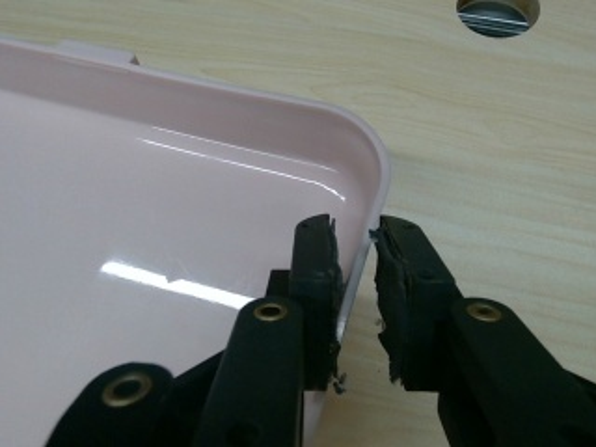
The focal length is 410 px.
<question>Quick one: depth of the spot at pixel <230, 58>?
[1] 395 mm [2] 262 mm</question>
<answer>[2]</answer>
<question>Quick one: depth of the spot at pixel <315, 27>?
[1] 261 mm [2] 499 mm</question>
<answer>[1]</answer>
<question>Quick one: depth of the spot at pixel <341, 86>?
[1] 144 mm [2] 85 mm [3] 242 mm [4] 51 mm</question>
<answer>[3]</answer>
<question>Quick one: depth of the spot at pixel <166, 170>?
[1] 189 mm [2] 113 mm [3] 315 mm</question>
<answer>[1]</answer>
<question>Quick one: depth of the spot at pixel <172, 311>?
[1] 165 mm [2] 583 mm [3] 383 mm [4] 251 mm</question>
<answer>[1]</answer>
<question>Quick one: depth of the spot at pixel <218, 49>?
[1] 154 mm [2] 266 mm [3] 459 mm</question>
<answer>[2]</answer>
